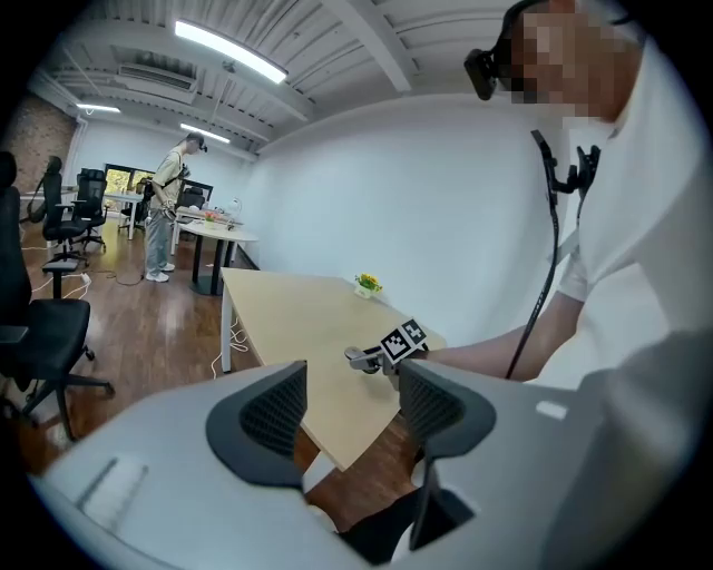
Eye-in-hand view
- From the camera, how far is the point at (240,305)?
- 56 centimetres.
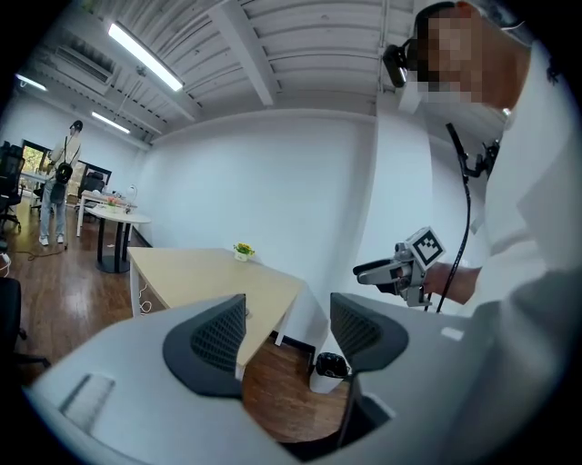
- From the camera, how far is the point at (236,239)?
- 151 centimetres.
